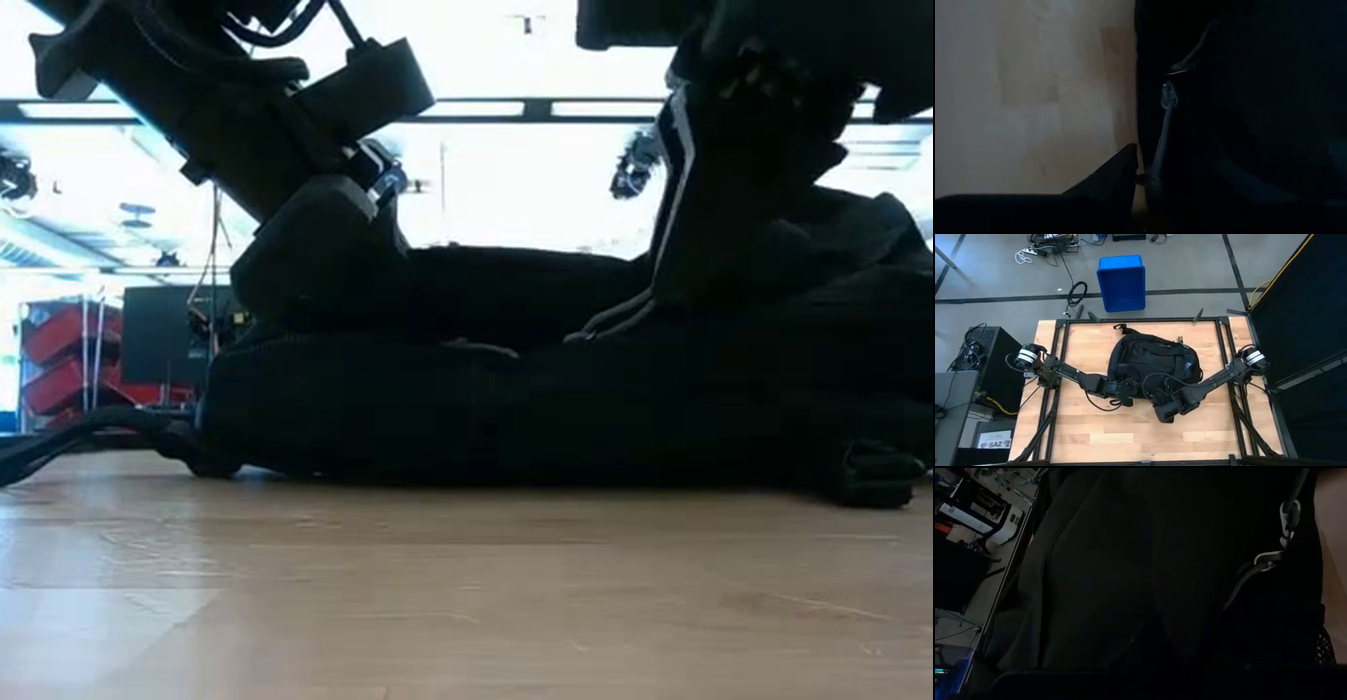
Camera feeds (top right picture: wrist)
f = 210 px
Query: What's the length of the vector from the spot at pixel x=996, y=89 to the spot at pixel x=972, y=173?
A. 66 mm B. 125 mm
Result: A
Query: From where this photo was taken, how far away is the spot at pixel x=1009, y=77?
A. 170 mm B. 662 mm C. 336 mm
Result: A
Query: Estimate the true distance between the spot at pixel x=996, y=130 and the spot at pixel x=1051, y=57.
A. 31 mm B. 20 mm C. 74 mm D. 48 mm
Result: C
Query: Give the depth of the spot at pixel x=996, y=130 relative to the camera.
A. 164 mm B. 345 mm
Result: A
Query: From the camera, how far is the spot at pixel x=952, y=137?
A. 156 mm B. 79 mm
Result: A
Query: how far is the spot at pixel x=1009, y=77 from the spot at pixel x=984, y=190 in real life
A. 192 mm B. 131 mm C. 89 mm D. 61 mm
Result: C
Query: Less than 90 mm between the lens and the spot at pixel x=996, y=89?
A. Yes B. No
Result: B
